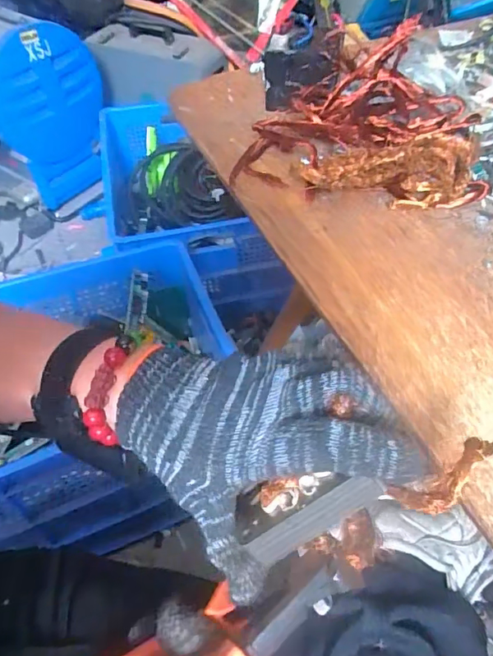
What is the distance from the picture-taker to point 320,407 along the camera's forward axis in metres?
0.245

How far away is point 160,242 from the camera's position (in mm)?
988

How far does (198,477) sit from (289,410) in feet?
0.195

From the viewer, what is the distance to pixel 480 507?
265 mm

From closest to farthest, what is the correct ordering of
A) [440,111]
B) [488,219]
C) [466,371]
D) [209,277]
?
[466,371] < [488,219] < [440,111] < [209,277]

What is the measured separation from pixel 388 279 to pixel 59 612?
0.351 m

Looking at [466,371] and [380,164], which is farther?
[380,164]

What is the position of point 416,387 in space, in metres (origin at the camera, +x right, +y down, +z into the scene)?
(0.116, 0.040, 0.316)

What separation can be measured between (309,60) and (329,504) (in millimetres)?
472

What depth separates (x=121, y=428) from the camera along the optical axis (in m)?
0.266

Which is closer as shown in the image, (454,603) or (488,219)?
(454,603)

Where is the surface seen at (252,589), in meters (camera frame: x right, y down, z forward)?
(0.003, 0.138, 0.248)

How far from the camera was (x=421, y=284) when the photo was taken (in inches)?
14.84

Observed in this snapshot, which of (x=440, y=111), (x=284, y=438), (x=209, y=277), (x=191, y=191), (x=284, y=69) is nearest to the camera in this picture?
(x=284, y=438)

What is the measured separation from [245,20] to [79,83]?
533 mm

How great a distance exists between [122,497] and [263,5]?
157.0cm

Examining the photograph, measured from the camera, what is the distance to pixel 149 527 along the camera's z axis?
2.844ft

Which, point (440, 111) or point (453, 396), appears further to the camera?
point (440, 111)

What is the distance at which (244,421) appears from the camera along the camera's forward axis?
0.246 meters

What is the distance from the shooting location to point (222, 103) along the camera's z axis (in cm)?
58.9

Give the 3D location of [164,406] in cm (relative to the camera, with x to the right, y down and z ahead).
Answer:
(-4.4, 4.3, 26.0)

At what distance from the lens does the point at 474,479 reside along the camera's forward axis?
276mm

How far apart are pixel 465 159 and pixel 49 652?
0.498 meters
